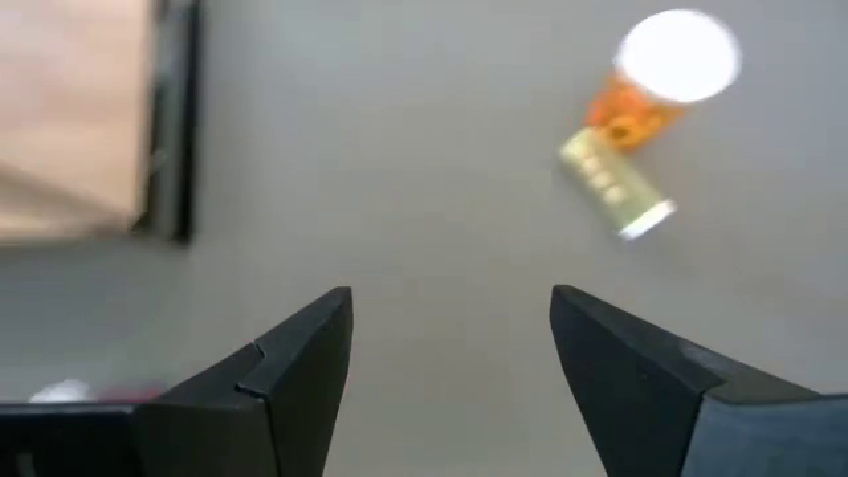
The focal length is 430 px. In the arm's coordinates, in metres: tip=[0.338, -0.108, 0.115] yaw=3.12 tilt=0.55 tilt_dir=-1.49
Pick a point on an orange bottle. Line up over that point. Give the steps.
Orange bottle: at (657, 81)
Going straight down, the gripper lands at: (455, 313)
Gap right in the image ~ 0.091 m
Gap up in the image ~ 0.102 m
Image right, in the arm's axes = (cos(yaw), sin(yaw)) = (cos(3.12), sin(3.12)) = (-1.000, 0.022)
Image up, in the arm's axes = (-sin(yaw), cos(yaw)) = (-0.022, -1.000)
Move = gap right * image right + gap up * image up = 0.091 * (-1.000, 0.022) + 0.102 * (-0.022, -1.000) = (-0.093, -0.100) m
New position = tip + move = (0.338, -0.108) + (-0.093, -0.100) = (0.245, -0.208) m
Length of the move = sqrt((-0.093)**2 + (-0.100)**2) = 0.137 m
Lined up before the move (within 0.02 m)? 0.137 >= 0.02, so no
